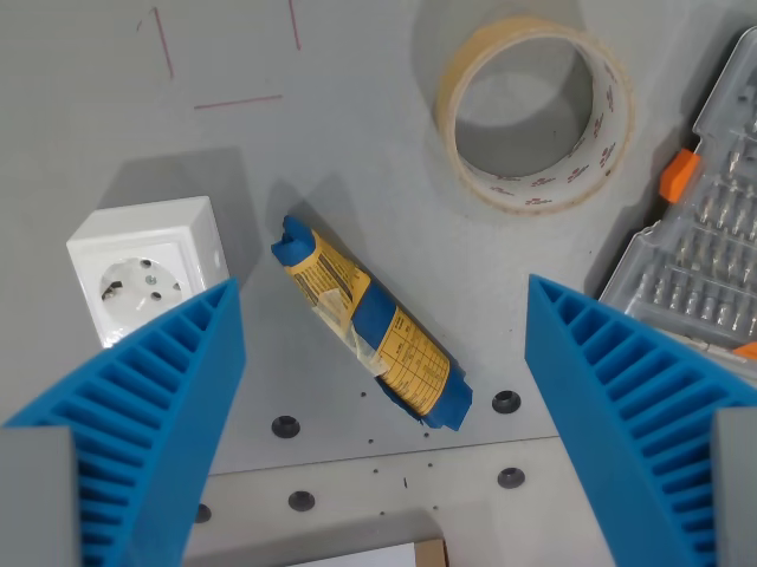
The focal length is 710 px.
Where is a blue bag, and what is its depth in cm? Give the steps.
Pixel: (369, 321)
Endpoints: (284, 232), (461, 422)
Apparent size = sqrt((461 - 284)^2 + (422 - 232)^2) = 260 px
Real size ≈ 15.0 cm
Distance = focal length * real size / apparent size = 710 * 15.0 / 260 = 41.0 cm
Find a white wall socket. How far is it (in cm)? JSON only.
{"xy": [148, 266], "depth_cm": 36.8}
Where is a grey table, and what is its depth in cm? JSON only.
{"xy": [355, 154], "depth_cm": 37.7}
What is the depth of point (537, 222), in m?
0.397
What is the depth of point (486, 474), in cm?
47.2
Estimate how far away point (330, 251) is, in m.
0.376
